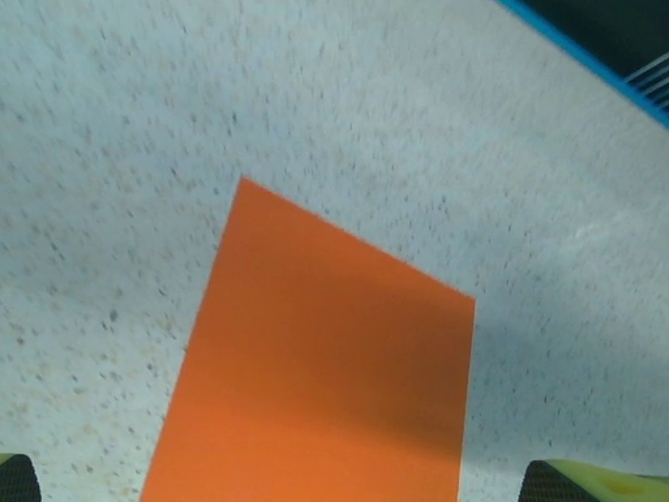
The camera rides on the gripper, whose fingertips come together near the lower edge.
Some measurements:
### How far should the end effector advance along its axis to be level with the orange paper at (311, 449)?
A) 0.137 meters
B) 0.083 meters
A) 0.137 meters

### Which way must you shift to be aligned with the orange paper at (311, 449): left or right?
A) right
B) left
A) right

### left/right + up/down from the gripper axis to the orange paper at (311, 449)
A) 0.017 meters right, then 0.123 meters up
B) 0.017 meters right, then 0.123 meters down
B) 0.017 meters right, then 0.123 meters down

